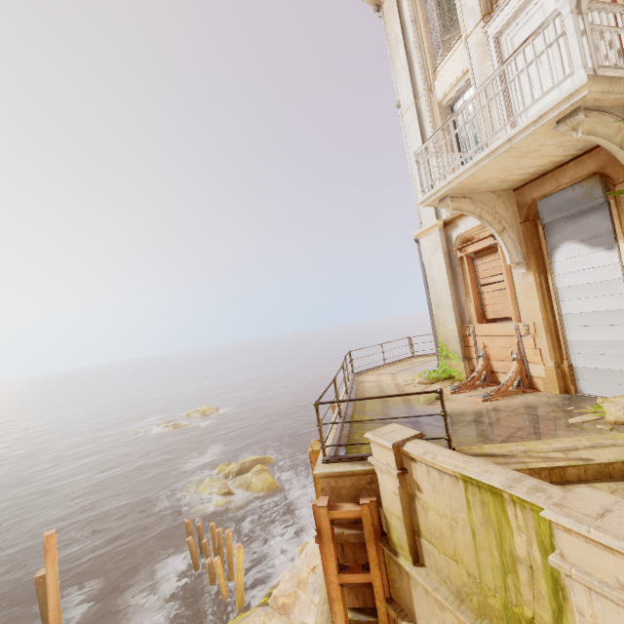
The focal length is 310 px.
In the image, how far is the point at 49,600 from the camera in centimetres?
962

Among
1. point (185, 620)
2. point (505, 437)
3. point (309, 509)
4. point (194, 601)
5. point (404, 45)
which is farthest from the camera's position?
point (309, 509)

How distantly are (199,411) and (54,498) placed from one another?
19839mm

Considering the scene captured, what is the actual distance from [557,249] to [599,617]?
20.8 feet

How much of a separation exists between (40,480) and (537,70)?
46.8 meters

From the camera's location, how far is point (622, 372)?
5.70m

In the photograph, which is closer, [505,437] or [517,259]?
[505,437]

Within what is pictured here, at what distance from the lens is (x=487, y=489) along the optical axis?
9.67ft

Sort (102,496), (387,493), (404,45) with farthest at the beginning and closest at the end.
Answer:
(102,496)
(404,45)
(387,493)

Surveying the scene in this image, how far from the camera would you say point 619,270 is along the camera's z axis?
18.1 ft

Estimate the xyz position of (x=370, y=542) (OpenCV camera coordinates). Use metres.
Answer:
(0.83, 3.29, 4.46)

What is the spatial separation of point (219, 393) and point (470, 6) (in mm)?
69624

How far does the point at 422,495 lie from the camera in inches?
149

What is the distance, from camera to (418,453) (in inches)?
146

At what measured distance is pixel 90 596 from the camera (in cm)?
1515

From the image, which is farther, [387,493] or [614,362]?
[614,362]

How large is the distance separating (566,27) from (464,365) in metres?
7.29

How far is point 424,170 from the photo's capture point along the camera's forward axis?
701cm

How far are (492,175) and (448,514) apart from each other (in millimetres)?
5792

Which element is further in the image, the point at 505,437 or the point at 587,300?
the point at 587,300

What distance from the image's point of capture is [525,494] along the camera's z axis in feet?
8.58

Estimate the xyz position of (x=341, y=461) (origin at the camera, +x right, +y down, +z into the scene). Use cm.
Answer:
(48, 241, 502)

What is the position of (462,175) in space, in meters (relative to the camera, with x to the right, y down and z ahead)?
(2.85, -2.57, 5.90)
